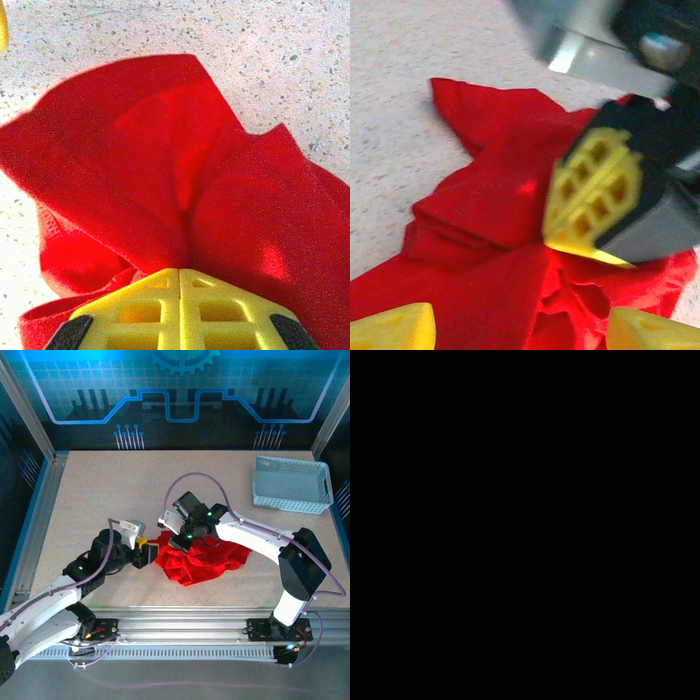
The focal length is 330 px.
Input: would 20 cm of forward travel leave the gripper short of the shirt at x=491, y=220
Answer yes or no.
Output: No
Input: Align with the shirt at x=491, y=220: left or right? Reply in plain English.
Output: To center on the shirt at x=491, y=220, the arm must translate left.
